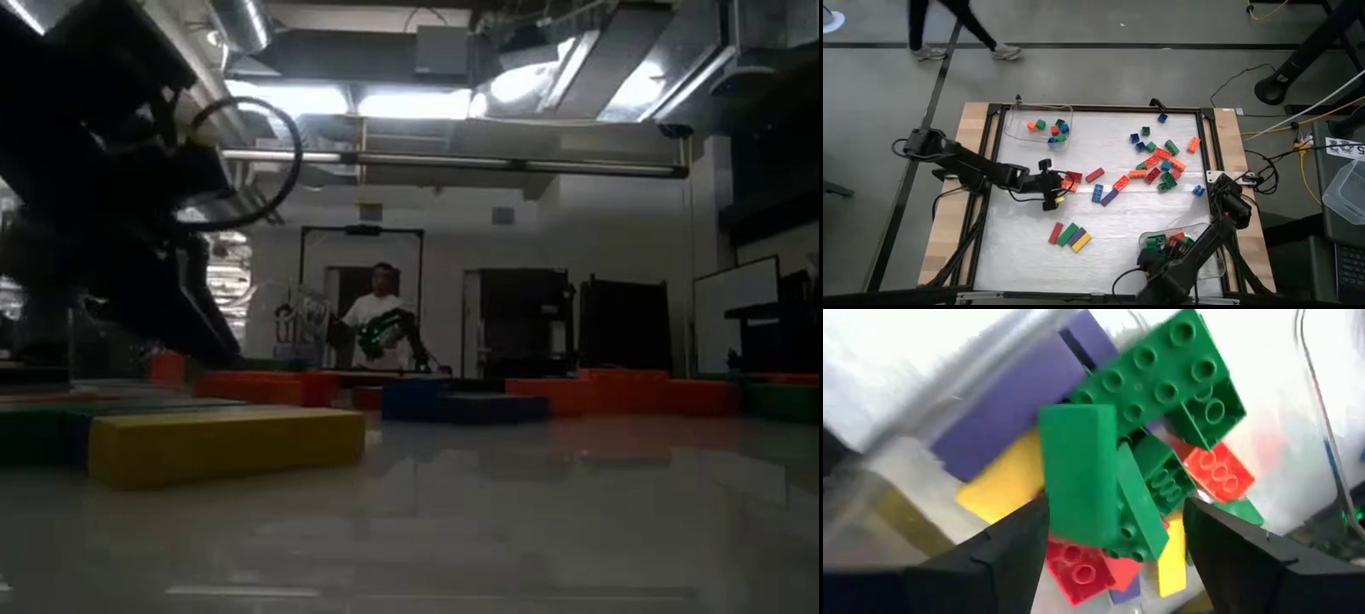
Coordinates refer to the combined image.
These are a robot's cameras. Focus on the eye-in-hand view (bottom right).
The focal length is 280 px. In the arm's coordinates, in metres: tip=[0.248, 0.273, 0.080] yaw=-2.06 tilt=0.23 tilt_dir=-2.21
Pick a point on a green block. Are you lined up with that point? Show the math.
Green block: pixel (1076, 470)
Spot straight below the gripper: (1112, 492)
Error right in the image ≈ -0.014 m
Error up in the image ≈ 0.009 m
Image right, in the arm's axes = (cos(yaw), sin(yaw)) = (cos(-2.06), sin(-2.06)) = (-0.470, -0.883)
Image up, in the arm's axes = (-sin(yaw), cos(yaw)) = (0.883, -0.470)
Move = error right × image right + error up × image up = -0.014 × (-0.470, -0.883) + 0.009 × (0.883, -0.470) = (0.015, 0.008) m
Target = tip + move = (0.248, 0.273) + (0.015, 0.008) = (0.263, 0.281) m
Length of the move = √(0.015² + 0.008²) = 0.017 m
Lined up (within 0.02 m)? 0.017 < 0.02, so yes
